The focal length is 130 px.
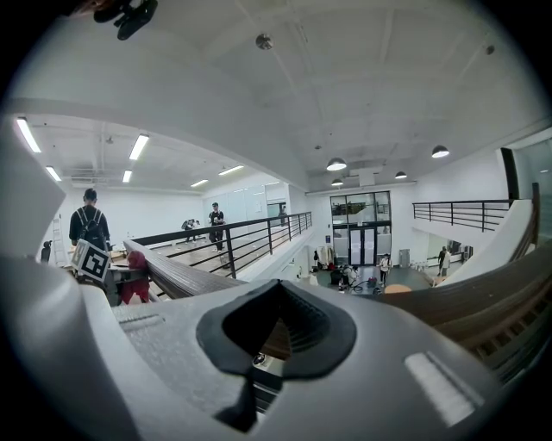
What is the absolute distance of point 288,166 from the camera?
4.083 metres

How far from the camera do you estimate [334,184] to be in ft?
18.027

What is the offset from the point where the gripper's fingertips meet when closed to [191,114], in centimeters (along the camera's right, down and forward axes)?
(-107.7, -127.7, 103.7)

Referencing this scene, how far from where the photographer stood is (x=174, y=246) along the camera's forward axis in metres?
5.011

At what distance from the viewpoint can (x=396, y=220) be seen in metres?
5.758

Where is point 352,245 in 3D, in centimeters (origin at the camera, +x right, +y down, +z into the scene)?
(418.0, 174.3, 696.8)

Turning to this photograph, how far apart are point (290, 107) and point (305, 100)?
0.418 metres

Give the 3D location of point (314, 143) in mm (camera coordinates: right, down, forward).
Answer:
(1194, -2613, 4223)

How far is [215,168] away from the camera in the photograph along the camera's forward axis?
5379 millimetres

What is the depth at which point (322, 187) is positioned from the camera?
7098 millimetres

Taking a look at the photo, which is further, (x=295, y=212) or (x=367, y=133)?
(x=295, y=212)

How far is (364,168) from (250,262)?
219.01 inches

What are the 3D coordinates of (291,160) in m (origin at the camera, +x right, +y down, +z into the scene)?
(0.355, -1.955, 4.339)

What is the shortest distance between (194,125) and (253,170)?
4.402 metres

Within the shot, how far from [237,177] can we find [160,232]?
4.525 m

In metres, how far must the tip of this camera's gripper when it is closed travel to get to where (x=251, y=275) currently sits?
2.143

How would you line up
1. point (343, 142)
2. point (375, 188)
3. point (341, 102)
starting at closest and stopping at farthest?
point (341, 102) → point (343, 142) → point (375, 188)

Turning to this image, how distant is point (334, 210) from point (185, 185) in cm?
831.0

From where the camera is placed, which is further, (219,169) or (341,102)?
(219,169)

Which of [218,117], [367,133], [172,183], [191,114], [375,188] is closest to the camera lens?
[191,114]

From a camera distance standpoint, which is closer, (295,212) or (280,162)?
(280,162)

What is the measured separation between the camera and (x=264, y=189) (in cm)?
521.7

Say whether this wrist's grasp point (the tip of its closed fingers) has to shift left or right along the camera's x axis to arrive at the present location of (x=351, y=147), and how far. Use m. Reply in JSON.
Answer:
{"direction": "right", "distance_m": 2.739}

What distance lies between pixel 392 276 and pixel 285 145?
761.2cm

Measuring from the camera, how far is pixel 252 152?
2.301 metres

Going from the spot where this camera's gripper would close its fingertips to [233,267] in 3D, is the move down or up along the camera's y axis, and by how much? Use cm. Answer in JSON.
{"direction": "down", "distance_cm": 73.1}

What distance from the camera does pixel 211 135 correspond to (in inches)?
57.23
